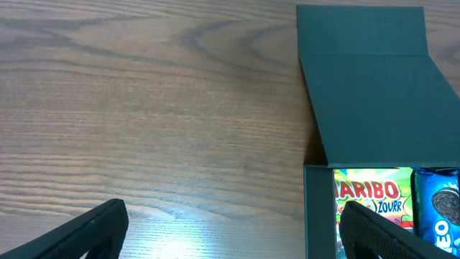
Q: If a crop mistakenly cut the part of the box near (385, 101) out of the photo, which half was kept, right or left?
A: left
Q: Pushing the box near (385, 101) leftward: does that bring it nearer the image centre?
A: yes
